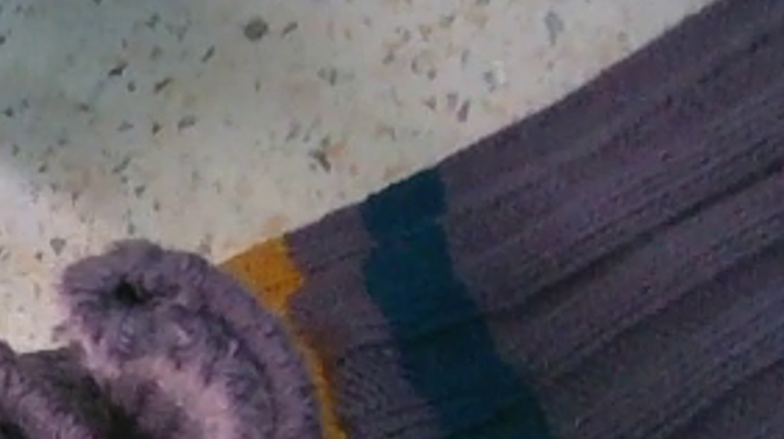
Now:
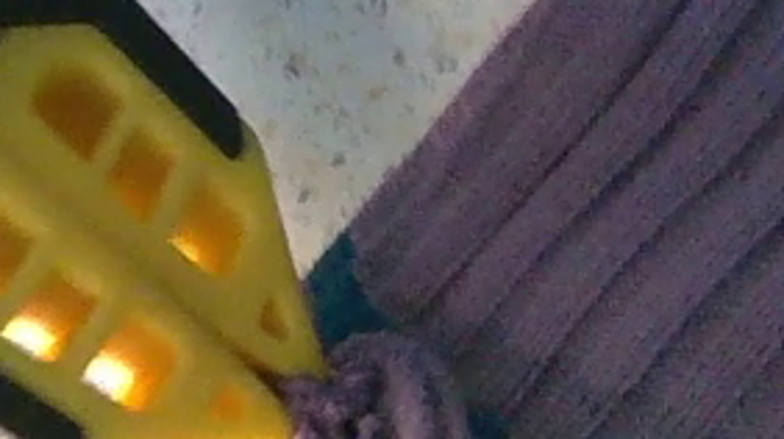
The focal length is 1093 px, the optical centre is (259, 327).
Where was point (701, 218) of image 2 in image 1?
out of view
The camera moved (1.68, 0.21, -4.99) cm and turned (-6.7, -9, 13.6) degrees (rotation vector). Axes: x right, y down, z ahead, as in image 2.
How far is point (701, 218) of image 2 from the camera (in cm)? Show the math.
Match in image 1: out of view, so can't triangulate
Depth ≈ 14.3 cm
